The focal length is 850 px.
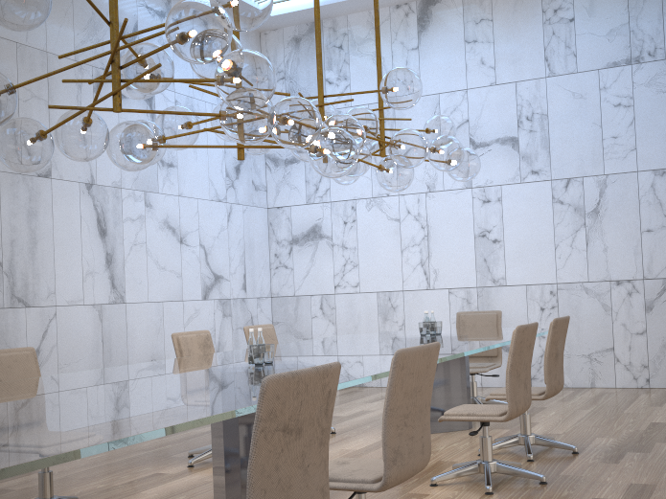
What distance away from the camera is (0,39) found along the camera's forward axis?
802cm

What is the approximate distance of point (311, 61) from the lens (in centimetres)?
1174

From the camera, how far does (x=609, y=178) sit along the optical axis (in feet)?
32.3

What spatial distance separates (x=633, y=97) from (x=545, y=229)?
1.83 m

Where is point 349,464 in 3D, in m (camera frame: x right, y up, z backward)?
(0.07, -0.97, -3.81)

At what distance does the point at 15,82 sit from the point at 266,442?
6.60 metres

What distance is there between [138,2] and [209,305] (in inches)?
144

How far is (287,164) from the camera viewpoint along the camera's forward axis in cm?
1187

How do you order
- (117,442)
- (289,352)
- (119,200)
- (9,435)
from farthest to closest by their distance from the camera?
(119,200) > (289,352) > (9,435) > (117,442)

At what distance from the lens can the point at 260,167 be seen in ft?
39.1

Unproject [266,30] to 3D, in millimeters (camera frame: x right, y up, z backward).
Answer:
(-922, 3076, -12048)

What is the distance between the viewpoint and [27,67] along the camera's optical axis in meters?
8.28

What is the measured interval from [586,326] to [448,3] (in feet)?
14.5

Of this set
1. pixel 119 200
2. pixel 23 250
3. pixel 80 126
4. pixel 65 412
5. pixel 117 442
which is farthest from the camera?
pixel 119 200

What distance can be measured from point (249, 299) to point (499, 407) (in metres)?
6.45

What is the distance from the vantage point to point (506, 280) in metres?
10.4

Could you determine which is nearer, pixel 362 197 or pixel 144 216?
pixel 144 216

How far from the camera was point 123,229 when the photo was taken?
30.5 feet

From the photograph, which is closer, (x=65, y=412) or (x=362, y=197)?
(x=65, y=412)

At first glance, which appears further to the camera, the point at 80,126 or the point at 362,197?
the point at 362,197

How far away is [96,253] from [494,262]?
15.5ft

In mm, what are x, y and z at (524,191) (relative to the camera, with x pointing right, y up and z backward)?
(2344, 714, -10322)

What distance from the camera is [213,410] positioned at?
3.01 metres
